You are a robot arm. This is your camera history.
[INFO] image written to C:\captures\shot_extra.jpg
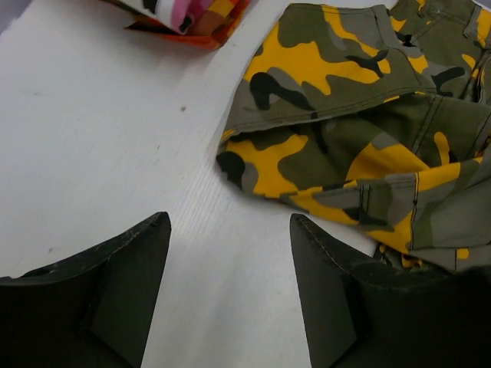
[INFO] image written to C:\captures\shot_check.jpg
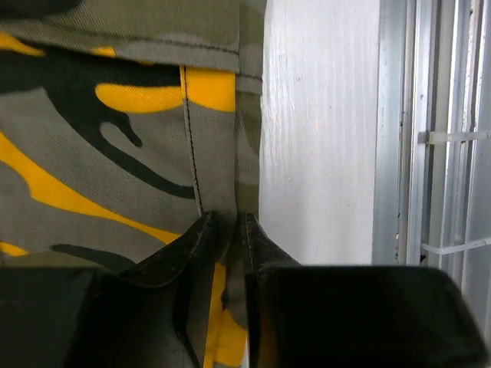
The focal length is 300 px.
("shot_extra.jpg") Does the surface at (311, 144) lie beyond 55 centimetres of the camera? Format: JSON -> {"result": false}
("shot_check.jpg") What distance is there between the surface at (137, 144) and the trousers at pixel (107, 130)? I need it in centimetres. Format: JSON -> {"result_cm": 1.4}
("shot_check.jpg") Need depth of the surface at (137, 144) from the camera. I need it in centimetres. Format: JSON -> {"result_cm": 13.3}
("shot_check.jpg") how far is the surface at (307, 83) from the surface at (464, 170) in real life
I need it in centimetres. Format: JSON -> {"result_cm": 11.4}
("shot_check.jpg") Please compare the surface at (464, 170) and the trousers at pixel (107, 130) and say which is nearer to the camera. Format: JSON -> {"result": "trousers at pixel (107, 130)"}
